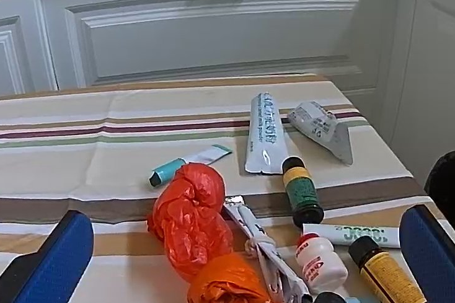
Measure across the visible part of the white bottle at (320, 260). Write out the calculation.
Physical size ≈ 2.4 cm
Endpoints: (301, 272), (335, 252)
Size in pixels = √((335 − 301)² + (272 − 252)²) = 39 px
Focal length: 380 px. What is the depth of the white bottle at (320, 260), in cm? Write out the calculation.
Depth = focal length × physical size / size in pixels = 380 × 2.4 / 39 = 23.4 cm
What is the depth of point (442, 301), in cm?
7.9
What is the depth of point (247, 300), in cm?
19.0
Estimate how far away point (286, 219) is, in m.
0.29
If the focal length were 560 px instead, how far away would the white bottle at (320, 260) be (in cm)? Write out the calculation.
Depth = focal length × physical size / size in pixels = 560 × 2.4 / 39 = 34.5 cm
